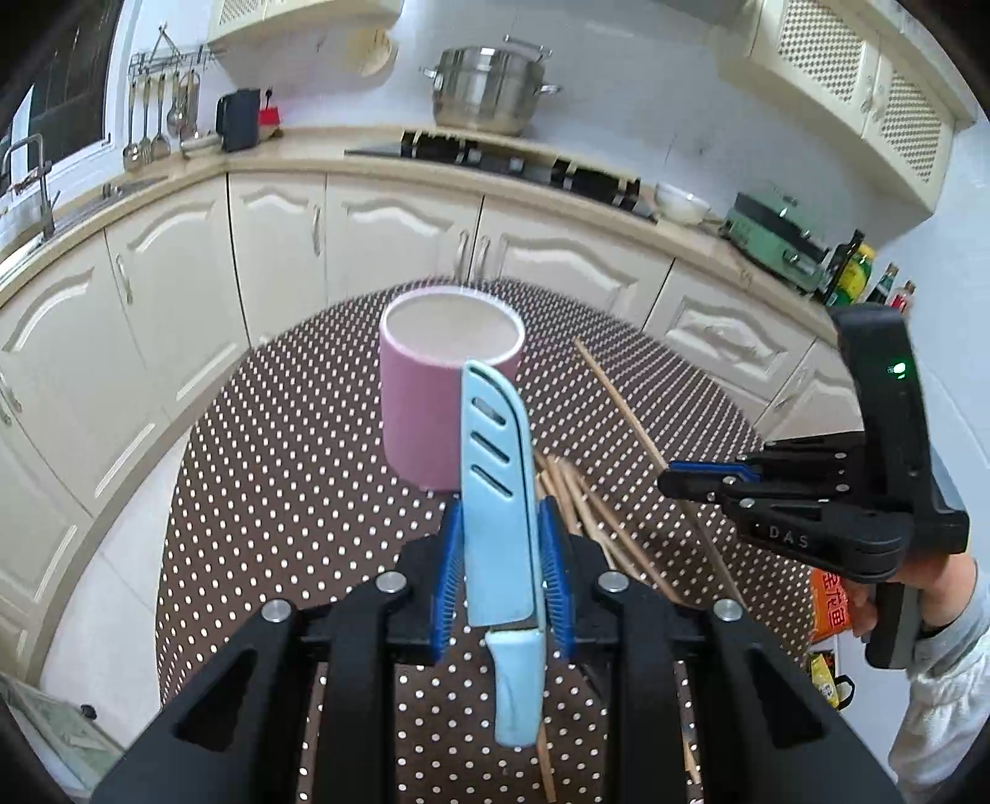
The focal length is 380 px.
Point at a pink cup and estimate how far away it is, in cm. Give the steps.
Location: (438, 328)
Opposite edges: (423, 488), (460, 287)
Apparent size = √((460 − 423)² + (488 − 287)²) = 204 px
Actual size ≈ 13.2 cm
Distance from the camera = focal length × actual size ÷ apparent size = 380 × 13.2 ÷ 204 = 24.6 cm
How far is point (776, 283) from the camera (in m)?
0.663
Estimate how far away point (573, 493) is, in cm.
25.6
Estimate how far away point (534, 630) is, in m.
0.100
